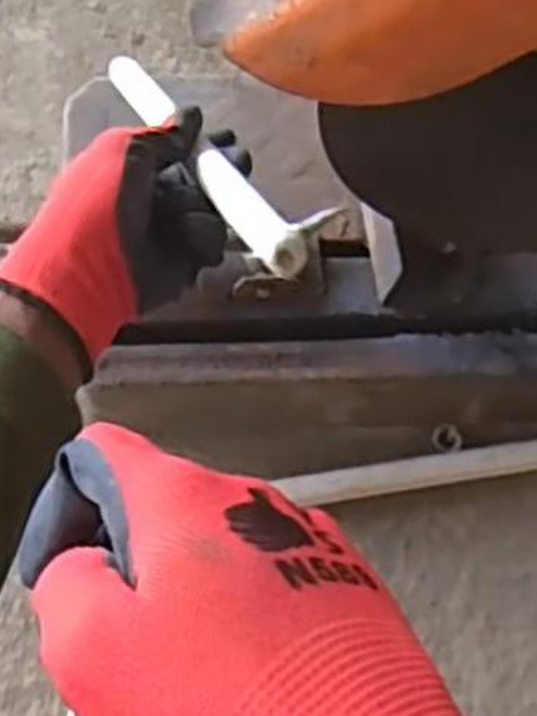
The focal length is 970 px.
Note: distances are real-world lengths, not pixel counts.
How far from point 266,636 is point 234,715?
0.058 feet

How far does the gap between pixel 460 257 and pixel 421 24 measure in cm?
38.5

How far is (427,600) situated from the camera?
0.700 m

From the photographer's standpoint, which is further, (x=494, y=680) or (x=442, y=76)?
(x=494, y=680)

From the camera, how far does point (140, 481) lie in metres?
0.262

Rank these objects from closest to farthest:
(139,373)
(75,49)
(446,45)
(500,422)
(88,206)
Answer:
(446,45) < (88,206) < (139,373) < (500,422) < (75,49)

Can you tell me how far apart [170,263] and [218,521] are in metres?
0.254

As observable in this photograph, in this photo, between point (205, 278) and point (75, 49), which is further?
point (75, 49)

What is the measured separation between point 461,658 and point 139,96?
1.406 ft

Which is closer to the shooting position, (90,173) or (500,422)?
(90,173)

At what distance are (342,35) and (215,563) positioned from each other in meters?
0.200

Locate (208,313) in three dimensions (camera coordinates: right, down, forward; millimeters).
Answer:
(-42, -31, 681)

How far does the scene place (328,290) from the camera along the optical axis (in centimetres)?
69.8

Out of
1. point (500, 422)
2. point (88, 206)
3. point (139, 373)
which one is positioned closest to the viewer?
point (88, 206)

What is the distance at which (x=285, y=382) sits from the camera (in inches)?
26.48

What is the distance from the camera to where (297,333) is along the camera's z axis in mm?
683

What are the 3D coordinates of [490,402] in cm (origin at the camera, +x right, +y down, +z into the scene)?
(16.0, 3.0, 72.6)

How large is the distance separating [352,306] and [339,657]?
484mm

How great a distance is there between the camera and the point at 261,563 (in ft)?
0.789

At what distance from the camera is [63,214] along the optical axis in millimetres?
460

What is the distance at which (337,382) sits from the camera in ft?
2.218

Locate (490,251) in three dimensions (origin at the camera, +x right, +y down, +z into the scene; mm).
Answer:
(162, -79, 719)

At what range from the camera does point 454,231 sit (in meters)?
0.705
